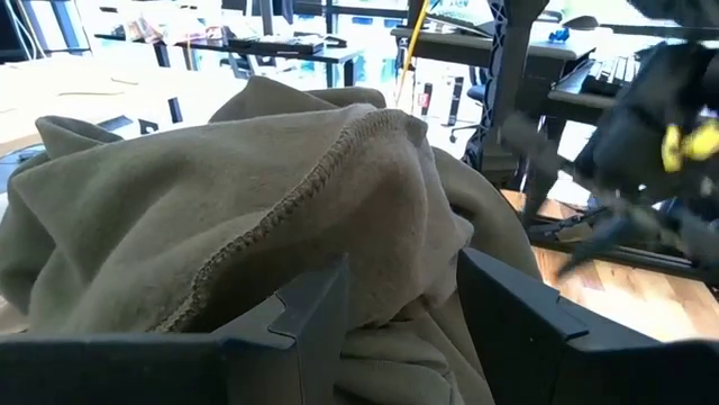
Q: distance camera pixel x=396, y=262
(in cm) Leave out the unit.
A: 12.9
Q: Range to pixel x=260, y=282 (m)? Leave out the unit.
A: 0.118
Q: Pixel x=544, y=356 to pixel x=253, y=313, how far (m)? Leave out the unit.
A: 0.052
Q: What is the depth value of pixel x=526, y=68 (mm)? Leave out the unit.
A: 838
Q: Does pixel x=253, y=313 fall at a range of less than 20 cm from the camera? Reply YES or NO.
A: YES
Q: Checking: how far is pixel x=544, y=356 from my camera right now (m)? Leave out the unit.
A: 0.061
